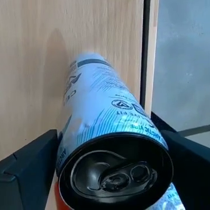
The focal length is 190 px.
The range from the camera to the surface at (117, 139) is 3 inches.
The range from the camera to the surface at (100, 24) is 8 inches.
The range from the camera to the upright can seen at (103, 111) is 4 inches.
